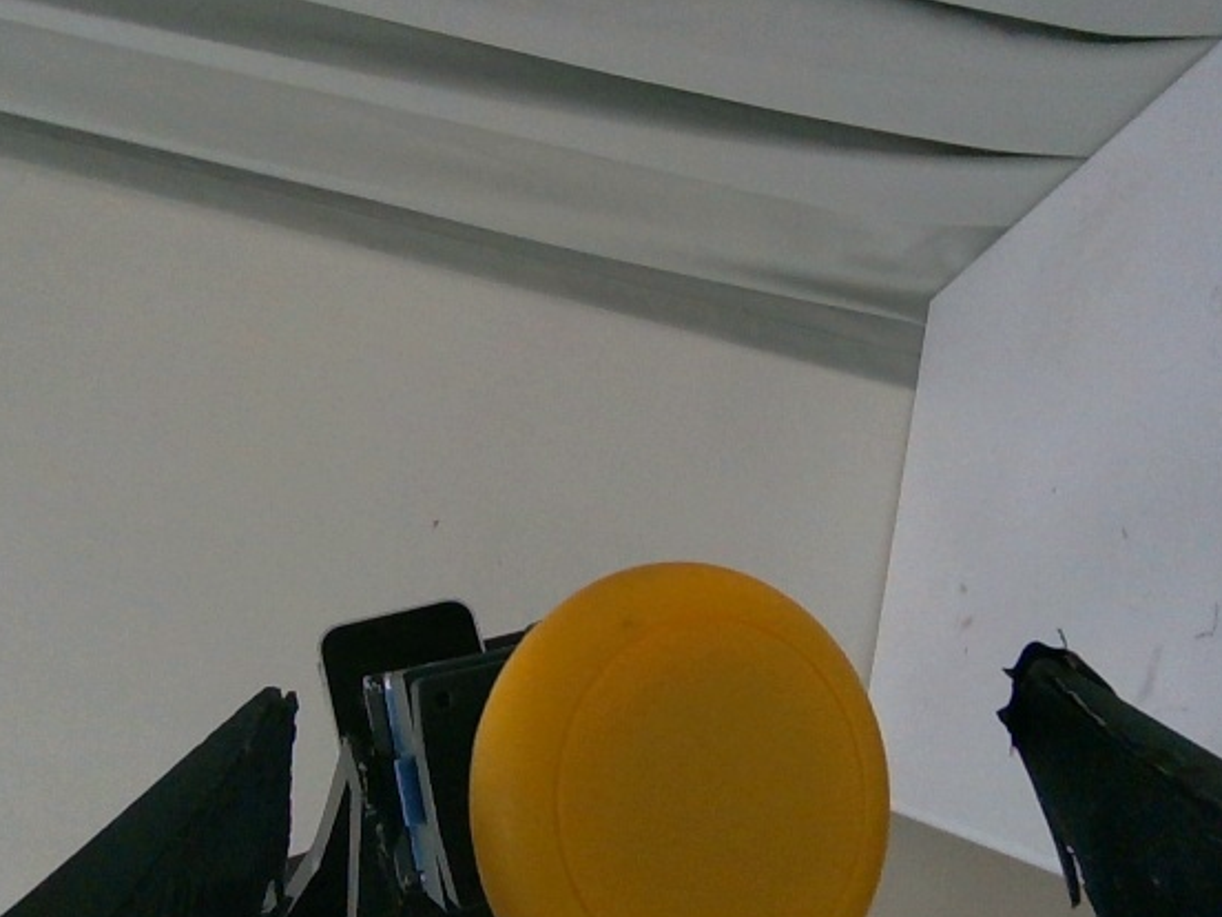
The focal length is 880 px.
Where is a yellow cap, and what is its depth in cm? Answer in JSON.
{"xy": [680, 782], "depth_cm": 7.1}
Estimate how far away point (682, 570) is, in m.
0.077
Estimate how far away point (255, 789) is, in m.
0.088
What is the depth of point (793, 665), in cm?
7.4
